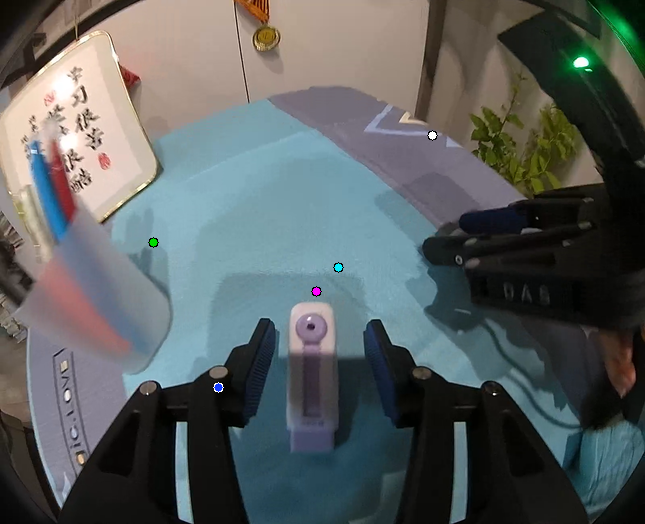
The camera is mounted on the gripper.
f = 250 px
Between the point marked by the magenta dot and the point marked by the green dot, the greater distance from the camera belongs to the point marked by the green dot.
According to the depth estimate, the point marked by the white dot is 26.4 centimeters from the camera.
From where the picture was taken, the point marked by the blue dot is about 6.8 centimeters away.
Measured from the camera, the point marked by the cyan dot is 15.7 centimeters away.
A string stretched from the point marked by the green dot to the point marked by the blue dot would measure 16.3 centimeters.
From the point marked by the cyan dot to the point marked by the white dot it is 23.5 centimeters.
